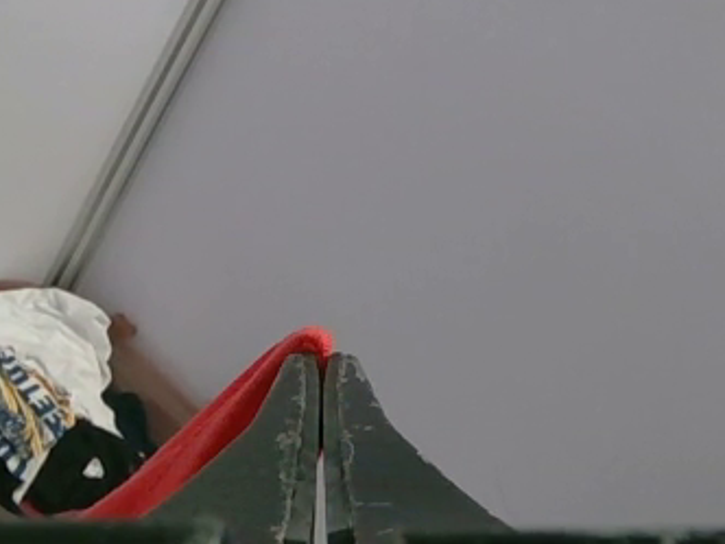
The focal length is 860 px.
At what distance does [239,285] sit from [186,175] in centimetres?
15.2

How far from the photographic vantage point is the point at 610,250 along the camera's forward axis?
2.775 ft

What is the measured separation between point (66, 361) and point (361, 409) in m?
0.908

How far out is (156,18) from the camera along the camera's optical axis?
0.962m

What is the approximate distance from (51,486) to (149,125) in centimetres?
45.2

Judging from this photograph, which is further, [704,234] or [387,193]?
[387,193]

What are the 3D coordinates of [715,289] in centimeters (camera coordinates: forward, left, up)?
(81.2, -33.3, -1.6)

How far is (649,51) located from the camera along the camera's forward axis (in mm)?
813

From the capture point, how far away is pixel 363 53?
931 millimetres

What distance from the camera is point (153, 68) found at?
1.016 meters

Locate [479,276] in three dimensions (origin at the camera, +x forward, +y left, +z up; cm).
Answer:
(90.1, -12.2, -0.4)

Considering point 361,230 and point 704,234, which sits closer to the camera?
point 704,234

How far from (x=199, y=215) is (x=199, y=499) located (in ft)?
3.202

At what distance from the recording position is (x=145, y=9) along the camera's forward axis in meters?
0.936

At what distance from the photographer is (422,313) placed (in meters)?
0.931

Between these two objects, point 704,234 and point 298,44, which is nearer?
point 704,234

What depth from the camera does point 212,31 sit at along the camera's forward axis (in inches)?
39.58

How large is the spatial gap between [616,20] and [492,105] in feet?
0.471

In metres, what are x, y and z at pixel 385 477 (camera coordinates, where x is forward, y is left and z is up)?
(0.089, -0.002, -0.022)

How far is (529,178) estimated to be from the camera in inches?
34.26
